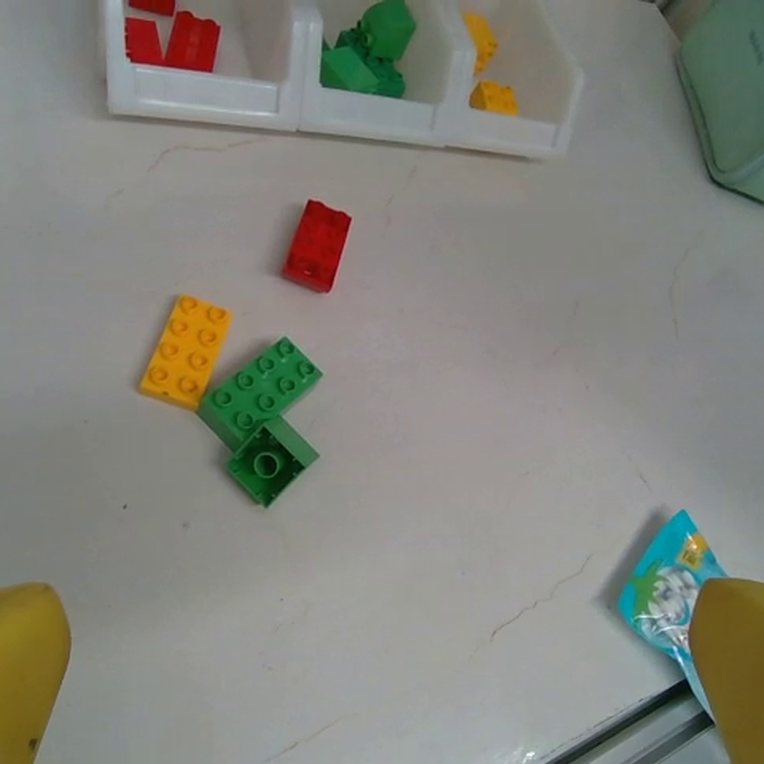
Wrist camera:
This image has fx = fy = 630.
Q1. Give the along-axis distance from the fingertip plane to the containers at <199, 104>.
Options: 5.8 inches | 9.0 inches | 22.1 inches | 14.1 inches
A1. 14.1 inches

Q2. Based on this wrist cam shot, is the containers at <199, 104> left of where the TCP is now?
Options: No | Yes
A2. Yes

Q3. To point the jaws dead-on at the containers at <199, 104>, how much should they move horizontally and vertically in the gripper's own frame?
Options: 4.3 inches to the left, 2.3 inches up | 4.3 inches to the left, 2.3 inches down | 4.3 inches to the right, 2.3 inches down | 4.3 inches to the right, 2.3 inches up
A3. 4.3 inches to the left, 2.3 inches up

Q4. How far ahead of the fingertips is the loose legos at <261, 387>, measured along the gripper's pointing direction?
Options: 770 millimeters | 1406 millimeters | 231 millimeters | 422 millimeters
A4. 231 millimeters

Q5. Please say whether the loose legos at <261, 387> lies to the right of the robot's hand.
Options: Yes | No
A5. No

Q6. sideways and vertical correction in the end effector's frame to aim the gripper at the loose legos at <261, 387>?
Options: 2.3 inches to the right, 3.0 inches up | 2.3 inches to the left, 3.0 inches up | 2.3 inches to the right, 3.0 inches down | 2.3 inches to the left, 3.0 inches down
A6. 2.3 inches to the left, 3.0 inches down

